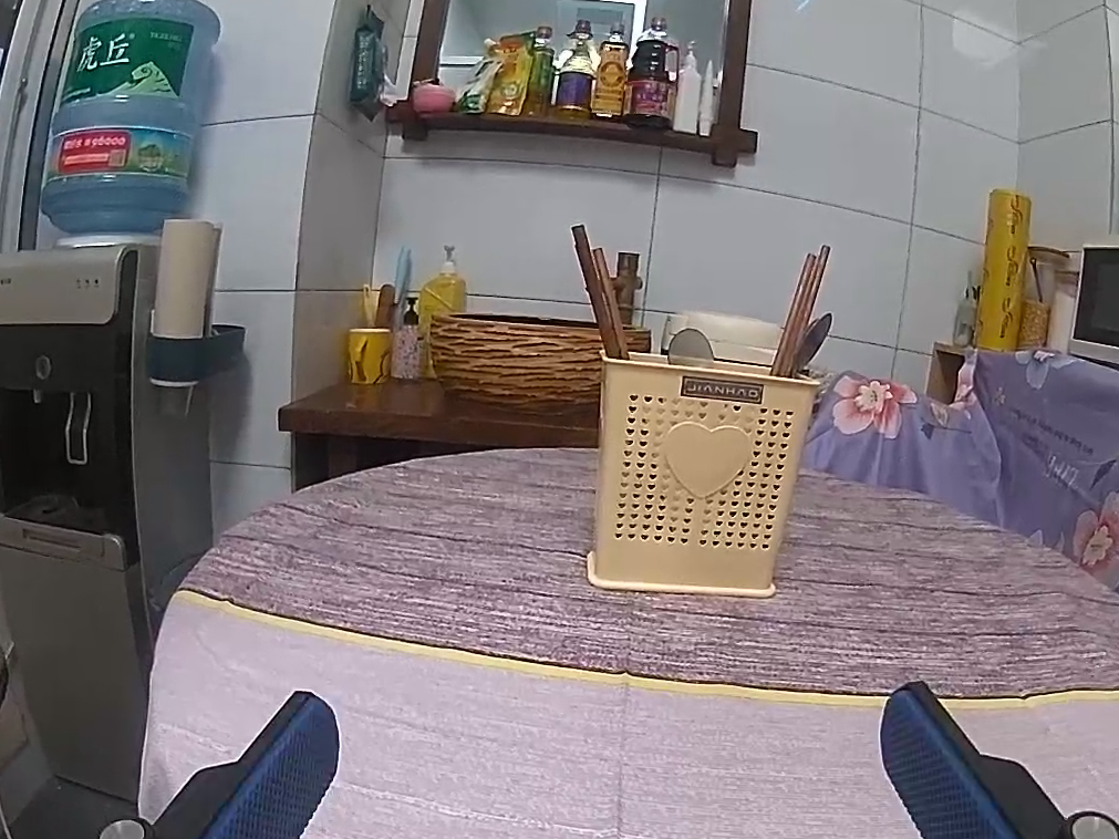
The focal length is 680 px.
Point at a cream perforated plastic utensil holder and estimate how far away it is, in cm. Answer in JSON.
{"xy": [703, 448], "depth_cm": 43.5}
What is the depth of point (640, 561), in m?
0.463
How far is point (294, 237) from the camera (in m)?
0.959
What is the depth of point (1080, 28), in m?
0.970
